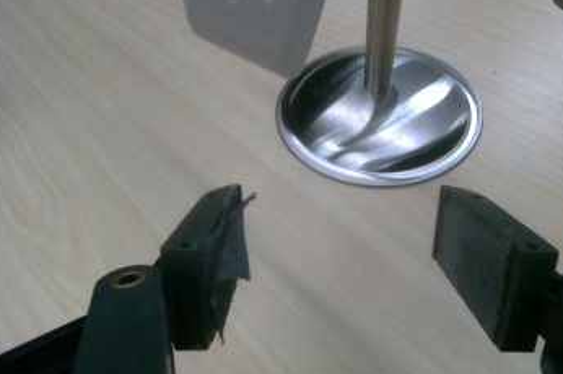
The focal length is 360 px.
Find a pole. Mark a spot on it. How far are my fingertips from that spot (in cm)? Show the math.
Where the fingertips would meet: pixel (334, 205), depth ~ 11.2 cm
Pole: pixel (381, 39), depth ~ 21.5 cm
Ahead = object depth - fingertip depth = 21.5 - 11.2 = 10.3 cm
Right of the fingertips ~ 3.7 cm
Down from the fingertips ~ -9.5 cm
Total distance = sqrt(ahead**2 + right**2 + down**2) = sqrt(10.3**2 + 3.7**2 + (-9.5)**2) = 14.5 cm
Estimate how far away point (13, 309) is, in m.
0.194
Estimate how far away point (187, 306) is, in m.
0.069
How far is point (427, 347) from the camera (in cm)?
16.8
